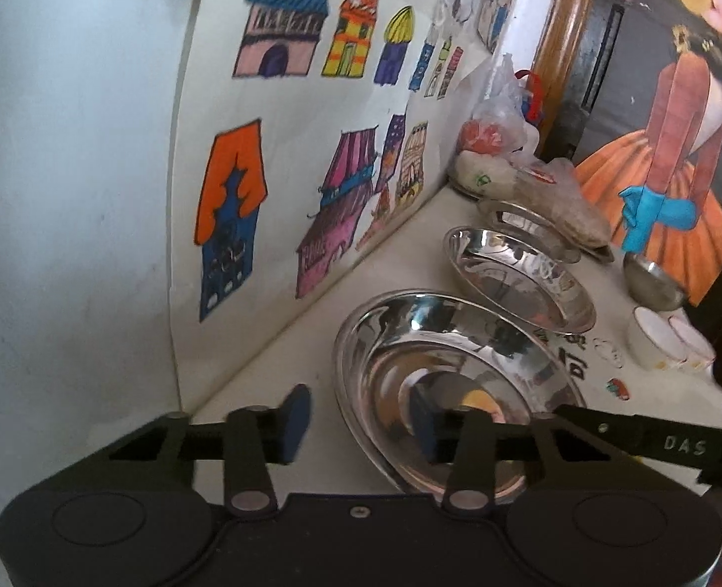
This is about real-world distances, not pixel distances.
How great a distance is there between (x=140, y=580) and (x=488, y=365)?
23.0 centimetres

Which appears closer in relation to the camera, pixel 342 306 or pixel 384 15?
pixel 384 15

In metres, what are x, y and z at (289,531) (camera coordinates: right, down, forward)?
(-0.012, 0.038, 0.050)

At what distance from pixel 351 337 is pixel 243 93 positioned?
13.2cm

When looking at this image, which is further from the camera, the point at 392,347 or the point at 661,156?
the point at 661,156

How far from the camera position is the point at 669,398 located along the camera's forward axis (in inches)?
11.02

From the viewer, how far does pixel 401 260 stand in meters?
0.34

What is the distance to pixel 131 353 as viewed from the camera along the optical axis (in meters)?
0.12

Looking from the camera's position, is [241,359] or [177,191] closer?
[177,191]

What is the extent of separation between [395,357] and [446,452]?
5.20 inches

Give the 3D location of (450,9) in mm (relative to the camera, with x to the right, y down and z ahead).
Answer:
(76, -241, 241)

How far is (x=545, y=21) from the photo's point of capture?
51.1 centimetres

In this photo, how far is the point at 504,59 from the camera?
53.2 cm

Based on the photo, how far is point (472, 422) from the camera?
0.292ft

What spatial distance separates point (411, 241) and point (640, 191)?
0.82m

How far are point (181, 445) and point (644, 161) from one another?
3.531 ft

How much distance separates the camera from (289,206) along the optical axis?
0.18m

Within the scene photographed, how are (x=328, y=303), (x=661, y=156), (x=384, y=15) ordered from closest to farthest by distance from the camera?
1. (x=384, y=15)
2. (x=328, y=303)
3. (x=661, y=156)

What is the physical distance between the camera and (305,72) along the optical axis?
5.20 inches

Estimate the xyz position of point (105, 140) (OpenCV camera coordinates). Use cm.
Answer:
(-6.4, -3.9, 7.2)

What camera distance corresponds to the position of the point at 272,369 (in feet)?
0.67

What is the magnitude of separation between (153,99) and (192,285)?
7.5 centimetres

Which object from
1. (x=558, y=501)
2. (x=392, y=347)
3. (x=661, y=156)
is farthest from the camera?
(x=661, y=156)
